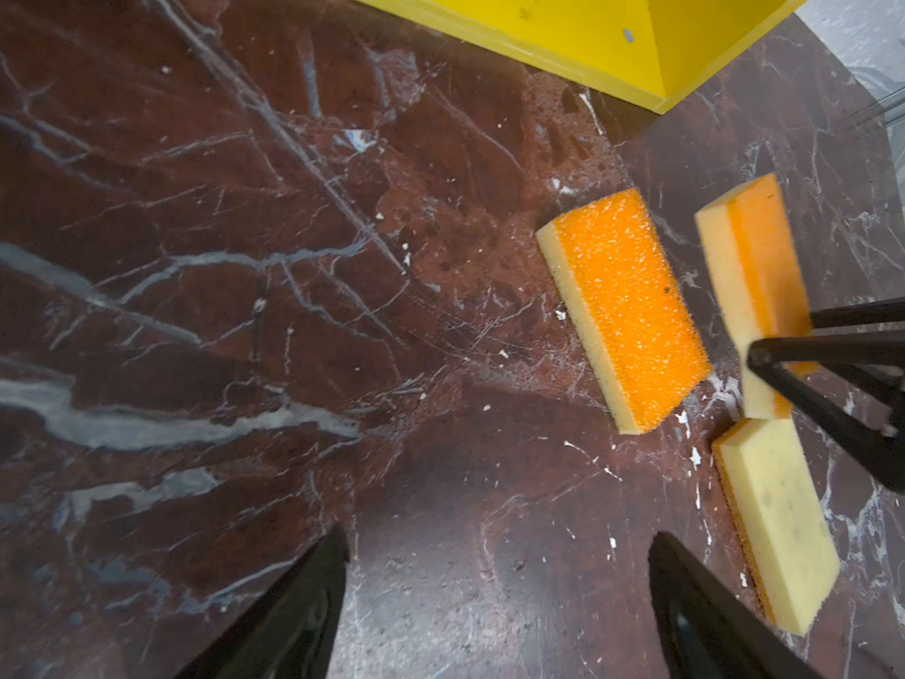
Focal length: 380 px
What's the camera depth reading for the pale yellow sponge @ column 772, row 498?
23.8 centimeters
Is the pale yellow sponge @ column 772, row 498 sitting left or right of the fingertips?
right
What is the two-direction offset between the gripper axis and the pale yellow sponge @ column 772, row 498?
17.5 centimeters to the right, 10.3 centimeters down
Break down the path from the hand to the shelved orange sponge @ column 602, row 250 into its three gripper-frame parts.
5.8 centimeters to the right, 3.6 centimeters up, 13.7 centimeters forward
